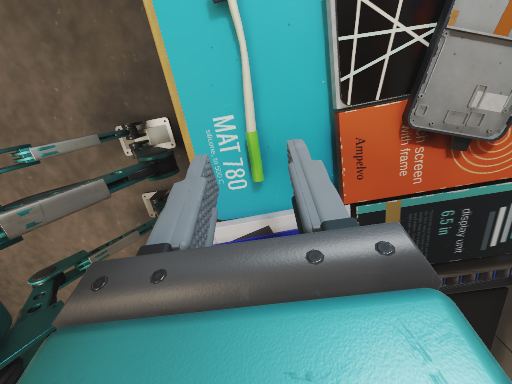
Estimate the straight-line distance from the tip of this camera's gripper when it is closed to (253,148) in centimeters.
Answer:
4.4

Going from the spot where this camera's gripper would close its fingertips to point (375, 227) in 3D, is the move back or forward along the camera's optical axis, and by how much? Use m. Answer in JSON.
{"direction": "back", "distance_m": 0.088}

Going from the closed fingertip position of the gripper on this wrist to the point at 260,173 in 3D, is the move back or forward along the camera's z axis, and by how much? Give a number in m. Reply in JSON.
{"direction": "forward", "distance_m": 0.048}

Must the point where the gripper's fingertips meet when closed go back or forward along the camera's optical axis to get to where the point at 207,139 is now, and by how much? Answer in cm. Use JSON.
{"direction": "forward", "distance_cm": 4.7}

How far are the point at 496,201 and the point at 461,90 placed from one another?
0.357 ft

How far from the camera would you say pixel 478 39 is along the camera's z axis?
0.504 feet

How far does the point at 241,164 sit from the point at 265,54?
8.8 centimetres

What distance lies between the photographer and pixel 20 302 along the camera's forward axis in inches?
49.23

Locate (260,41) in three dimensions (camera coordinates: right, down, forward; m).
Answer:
(0.003, -0.112, 0.171)

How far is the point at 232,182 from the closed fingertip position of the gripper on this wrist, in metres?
0.065

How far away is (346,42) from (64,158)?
3.764 feet

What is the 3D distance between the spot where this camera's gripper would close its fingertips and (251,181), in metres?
0.061

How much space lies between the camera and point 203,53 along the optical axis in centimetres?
17.5

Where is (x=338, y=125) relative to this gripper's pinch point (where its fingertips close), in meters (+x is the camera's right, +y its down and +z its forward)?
(0.069, -0.035, 0.030)

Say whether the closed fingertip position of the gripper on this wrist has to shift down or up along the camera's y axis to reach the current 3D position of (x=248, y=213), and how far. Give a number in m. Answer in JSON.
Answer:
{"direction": "down", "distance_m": 0.038}

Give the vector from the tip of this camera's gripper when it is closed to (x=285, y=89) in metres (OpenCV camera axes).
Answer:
(0.027, -0.064, 0.031)

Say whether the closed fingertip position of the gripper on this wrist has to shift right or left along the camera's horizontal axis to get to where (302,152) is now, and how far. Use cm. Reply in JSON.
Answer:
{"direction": "right", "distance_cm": 2.9}

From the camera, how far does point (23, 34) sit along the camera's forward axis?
2.553 ft

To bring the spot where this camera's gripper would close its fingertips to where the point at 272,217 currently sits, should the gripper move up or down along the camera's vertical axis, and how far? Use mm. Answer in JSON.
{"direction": "down", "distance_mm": 41}

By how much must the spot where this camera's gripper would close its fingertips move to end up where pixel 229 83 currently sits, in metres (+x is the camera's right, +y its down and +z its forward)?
(-0.017, -0.068, 0.030)
